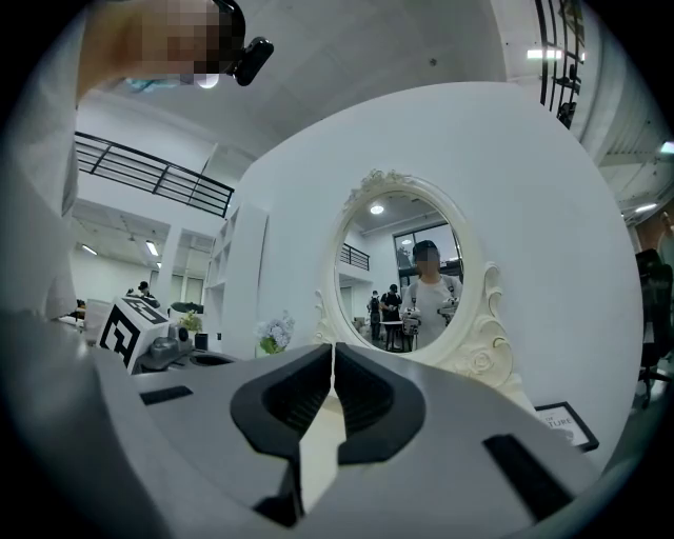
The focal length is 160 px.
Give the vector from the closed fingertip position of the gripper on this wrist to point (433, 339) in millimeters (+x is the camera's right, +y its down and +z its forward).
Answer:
(273, 146, 277)

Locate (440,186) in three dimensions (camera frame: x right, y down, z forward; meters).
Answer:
(0.329, -0.261, 0.424)

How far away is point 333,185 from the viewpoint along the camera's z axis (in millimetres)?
788

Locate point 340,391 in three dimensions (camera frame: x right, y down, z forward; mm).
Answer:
(2, 82, 90)

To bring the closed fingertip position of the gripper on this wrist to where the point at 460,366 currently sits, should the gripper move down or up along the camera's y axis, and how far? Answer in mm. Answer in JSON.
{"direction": "down", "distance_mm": 195}

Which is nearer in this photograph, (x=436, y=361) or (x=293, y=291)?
(x=436, y=361)

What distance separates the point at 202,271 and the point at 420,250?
4748 mm

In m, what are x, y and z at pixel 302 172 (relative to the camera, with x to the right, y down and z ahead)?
(-0.258, -0.706, 1.049)

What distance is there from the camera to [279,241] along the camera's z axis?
103.3cm

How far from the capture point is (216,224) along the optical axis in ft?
8.82

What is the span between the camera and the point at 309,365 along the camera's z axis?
77mm

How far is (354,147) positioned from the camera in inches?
29.28

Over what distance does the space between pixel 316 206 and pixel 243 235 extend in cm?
71.0

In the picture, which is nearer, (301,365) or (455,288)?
(301,365)

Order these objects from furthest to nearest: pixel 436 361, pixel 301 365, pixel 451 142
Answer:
pixel 451 142 > pixel 436 361 > pixel 301 365

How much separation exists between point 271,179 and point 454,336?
6.141 feet

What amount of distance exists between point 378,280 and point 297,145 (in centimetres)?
153.7

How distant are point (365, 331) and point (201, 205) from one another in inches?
167.66

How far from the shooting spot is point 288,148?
144.1 centimetres

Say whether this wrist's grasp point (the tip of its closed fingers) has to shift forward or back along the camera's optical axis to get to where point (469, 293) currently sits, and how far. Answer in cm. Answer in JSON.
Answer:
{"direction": "forward", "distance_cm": 22.8}

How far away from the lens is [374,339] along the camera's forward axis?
1.705 ft

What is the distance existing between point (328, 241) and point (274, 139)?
15.192 ft

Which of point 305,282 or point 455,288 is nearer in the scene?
point 455,288

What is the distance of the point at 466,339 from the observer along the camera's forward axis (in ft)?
1.02

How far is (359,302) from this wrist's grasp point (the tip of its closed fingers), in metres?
0.50

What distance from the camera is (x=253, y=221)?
1.23 metres

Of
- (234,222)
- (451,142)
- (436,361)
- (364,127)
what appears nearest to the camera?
(436,361)
